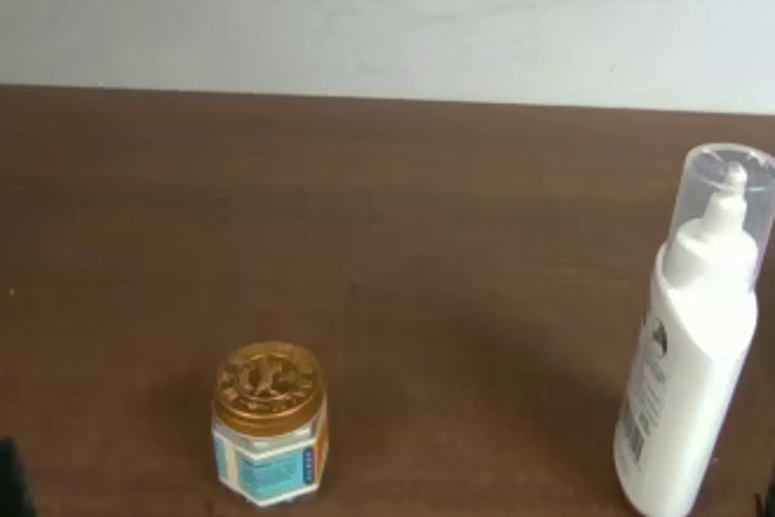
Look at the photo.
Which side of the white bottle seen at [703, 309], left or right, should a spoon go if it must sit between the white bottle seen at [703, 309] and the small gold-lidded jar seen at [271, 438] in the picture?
Left

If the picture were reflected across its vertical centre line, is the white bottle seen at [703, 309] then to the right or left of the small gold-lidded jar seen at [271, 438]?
Left

